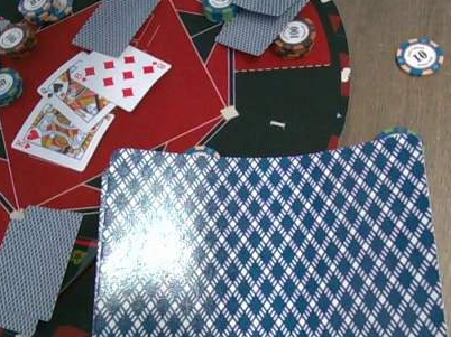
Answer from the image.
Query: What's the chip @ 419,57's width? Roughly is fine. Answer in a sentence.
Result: The estimated width of the chip @ 419,57 is 0.04 meters.
